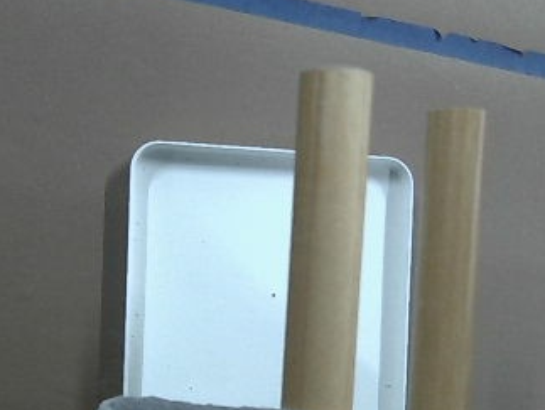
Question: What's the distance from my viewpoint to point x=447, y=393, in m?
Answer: roughly 0.195 m

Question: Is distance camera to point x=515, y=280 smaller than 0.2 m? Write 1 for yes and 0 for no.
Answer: 0

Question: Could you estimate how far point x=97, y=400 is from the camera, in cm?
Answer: roughly 27.6 cm

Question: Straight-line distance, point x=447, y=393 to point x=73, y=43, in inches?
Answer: roughly 7.1 in

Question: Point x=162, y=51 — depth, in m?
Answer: roughly 0.292 m

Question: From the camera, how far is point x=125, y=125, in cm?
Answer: roughly 28.7 cm

